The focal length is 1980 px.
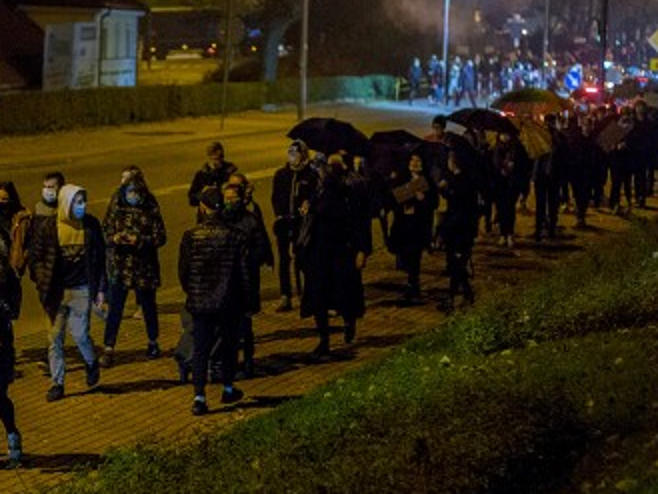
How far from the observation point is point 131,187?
15.1 m

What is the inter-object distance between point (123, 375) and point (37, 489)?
460 cm

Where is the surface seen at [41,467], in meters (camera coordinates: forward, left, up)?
(12.09, 1.77, -1.35)

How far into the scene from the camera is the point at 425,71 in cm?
8058

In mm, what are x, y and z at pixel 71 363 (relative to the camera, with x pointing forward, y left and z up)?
(15886, 2079, -934)

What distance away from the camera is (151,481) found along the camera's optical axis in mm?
8864

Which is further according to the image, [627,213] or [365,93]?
[365,93]

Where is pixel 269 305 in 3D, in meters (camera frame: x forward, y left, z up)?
(19.75, 0.60, -0.58)

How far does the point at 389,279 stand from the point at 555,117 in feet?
31.5

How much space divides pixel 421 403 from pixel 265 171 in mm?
27100

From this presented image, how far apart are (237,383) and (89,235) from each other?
6.04 ft

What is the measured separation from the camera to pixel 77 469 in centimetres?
1174

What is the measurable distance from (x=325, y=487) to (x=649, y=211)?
24.7 metres

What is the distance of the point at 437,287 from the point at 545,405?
35.7ft

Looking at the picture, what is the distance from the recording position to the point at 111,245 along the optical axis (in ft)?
50.5

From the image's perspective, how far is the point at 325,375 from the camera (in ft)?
51.5

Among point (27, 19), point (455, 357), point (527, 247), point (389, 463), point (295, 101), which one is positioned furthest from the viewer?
point (295, 101)

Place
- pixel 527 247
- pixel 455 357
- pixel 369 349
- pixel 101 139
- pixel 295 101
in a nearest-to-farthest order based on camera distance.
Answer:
pixel 455 357 → pixel 369 349 → pixel 527 247 → pixel 101 139 → pixel 295 101

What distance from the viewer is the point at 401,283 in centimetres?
2145

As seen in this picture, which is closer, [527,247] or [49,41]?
[527,247]

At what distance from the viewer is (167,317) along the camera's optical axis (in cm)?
1857

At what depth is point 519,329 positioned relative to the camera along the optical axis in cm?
1460

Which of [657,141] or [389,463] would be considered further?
[657,141]
